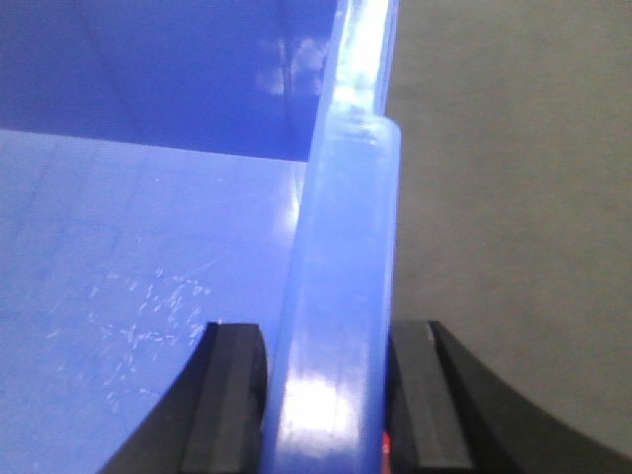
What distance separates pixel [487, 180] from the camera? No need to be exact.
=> 616 millimeters
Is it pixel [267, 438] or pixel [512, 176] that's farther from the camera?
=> Pixel [512, 176]
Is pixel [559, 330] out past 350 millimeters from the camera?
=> Yes
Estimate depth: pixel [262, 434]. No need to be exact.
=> 96 millimeters
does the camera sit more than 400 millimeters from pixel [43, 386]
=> No
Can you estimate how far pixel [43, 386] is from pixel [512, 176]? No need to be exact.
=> 550 millimeters
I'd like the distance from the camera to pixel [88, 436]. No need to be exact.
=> 251 millimeters
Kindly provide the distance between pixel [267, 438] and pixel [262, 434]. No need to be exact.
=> 2 millimeters
